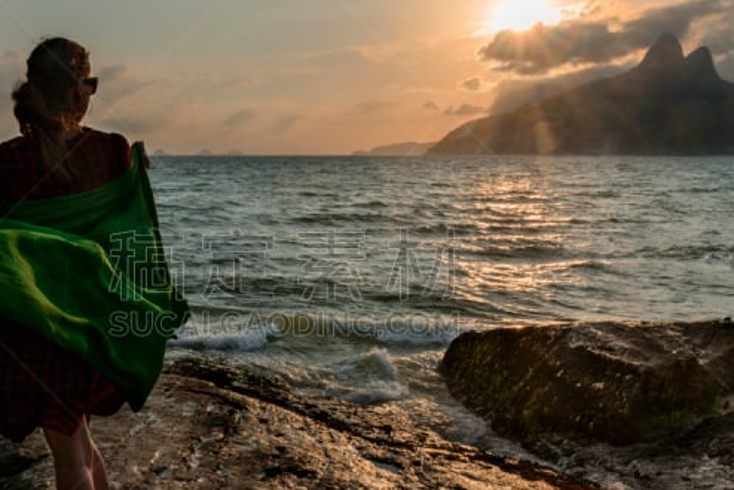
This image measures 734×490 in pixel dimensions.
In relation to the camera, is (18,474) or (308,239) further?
(308,239)

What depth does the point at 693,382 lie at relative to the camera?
588cm

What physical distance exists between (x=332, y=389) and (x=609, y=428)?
2.61 m

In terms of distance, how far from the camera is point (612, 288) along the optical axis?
14.3 metres

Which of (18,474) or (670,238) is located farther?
(670,238)

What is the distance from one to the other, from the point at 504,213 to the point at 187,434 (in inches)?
1077

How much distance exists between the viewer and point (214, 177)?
2366 inches

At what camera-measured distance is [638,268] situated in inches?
662

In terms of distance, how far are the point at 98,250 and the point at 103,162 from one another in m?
0.36

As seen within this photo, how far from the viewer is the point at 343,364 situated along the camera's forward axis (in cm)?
813

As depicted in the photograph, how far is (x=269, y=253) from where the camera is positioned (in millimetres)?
16757

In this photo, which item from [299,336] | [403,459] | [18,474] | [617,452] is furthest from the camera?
[299,336]

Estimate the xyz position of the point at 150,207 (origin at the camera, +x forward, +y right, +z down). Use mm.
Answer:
(3041, -926, -163)

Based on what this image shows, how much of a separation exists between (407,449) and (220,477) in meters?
1.53

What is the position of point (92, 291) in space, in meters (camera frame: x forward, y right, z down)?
(2.70, -1.06, 0.18)

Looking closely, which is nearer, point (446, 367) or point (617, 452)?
point (617, 452)

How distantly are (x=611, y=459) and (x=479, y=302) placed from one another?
7082 millimetres

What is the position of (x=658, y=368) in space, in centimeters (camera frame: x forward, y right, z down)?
(578, 220, 95)

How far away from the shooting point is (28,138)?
8.70ft

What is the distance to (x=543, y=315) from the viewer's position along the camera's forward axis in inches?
464

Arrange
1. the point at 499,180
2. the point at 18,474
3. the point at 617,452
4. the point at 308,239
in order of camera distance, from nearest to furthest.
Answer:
1. the point at 18,474
2. the point at 617,452
3. the point at 308,239
4. the point at 499,180

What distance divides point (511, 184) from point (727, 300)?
145 feet

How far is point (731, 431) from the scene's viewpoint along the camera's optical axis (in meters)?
5.55
